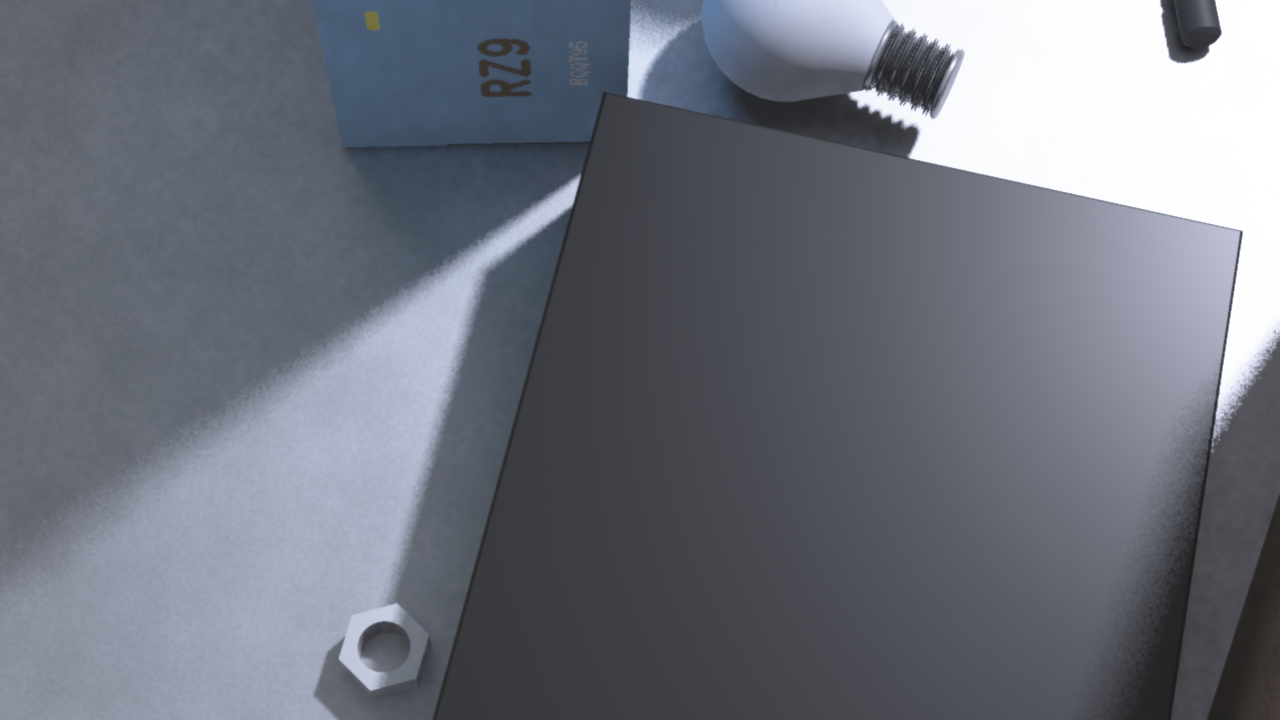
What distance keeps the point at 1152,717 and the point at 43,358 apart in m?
0.24

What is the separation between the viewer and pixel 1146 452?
0.45 meters

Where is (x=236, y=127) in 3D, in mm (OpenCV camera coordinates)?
(-89, -52, 520)

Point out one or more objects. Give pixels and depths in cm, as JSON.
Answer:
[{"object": "nut", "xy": [376, 626], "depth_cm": 47.1}]

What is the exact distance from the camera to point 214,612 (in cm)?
47.7

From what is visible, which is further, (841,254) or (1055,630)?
(841,254)

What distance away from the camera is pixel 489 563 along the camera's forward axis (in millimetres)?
438

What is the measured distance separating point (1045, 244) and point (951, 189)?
0.071ft

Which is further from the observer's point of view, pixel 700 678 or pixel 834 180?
pixel 834 180

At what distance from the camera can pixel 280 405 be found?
49.5cm

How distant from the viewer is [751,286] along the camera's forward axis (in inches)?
18.15

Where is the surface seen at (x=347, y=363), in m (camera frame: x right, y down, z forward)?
(-0.062, 0.001, 0.499)

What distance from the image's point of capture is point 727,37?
19.73 inches

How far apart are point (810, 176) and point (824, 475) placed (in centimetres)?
6.4

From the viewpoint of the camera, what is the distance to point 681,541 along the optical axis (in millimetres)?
441

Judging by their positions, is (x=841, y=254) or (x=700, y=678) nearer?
(x=700, y=678)

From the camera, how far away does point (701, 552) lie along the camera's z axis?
1.443 ft

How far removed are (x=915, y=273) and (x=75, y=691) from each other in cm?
18.8
